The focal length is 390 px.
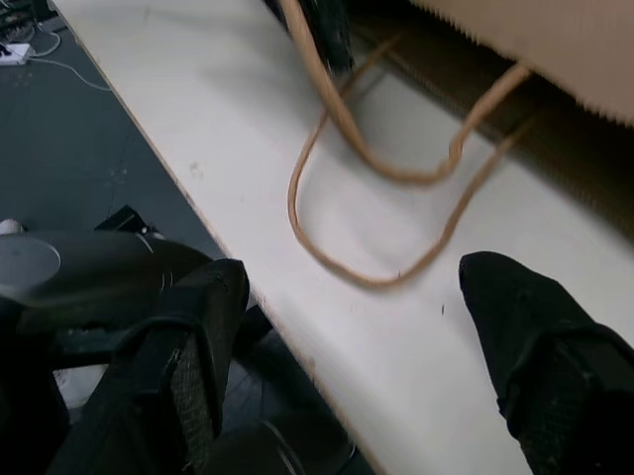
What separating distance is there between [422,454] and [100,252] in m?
0.338

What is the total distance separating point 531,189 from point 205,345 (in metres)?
0.137

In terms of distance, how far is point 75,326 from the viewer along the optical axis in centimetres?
33.6

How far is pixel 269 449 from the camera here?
0.996 ft

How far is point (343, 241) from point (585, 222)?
9.0 cm

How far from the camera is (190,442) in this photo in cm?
6.3

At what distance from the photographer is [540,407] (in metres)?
0.067

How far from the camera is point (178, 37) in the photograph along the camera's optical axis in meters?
0.227

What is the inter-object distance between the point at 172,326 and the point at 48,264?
0.313 meters

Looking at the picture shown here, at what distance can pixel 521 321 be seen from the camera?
0.071 meters

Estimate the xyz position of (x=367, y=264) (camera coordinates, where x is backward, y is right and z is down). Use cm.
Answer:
(-14.9, 2.1, 1.0)

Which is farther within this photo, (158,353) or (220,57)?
(220,57)

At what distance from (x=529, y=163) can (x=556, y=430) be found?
4.68 inches

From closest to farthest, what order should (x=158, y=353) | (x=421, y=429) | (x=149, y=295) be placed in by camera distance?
1. (x=158, y=353)
2. (x=421, y=429)
3. (x=149, y=295)

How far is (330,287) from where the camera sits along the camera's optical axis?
0.148m

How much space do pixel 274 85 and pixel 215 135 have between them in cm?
4.0

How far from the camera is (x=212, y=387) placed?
7.1 centimetres

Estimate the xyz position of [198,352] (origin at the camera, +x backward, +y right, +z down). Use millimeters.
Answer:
(-68, -20, 20)

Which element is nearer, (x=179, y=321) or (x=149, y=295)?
(x=179, y=321)

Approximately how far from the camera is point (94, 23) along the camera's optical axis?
0.247m

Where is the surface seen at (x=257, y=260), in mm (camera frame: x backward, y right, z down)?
(-158, -22, 9)

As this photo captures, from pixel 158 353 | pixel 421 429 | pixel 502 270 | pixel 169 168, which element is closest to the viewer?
pixel 158 353

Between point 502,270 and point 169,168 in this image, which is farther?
point 169,168
